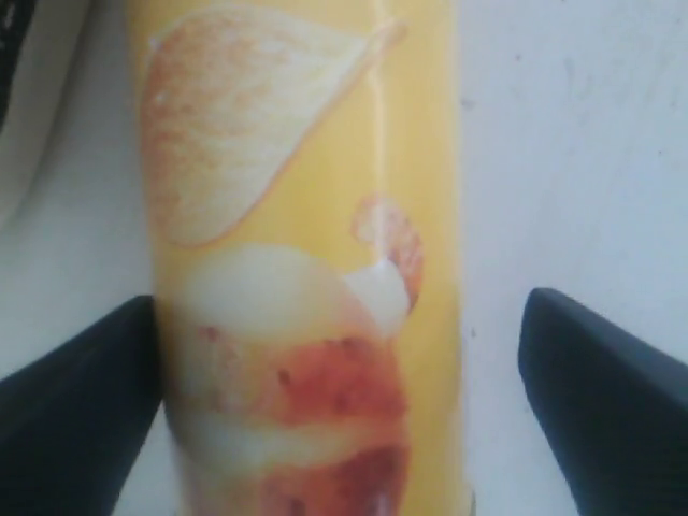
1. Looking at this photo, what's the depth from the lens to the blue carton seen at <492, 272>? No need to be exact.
Not in frame.
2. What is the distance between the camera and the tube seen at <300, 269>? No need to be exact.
9 cm.
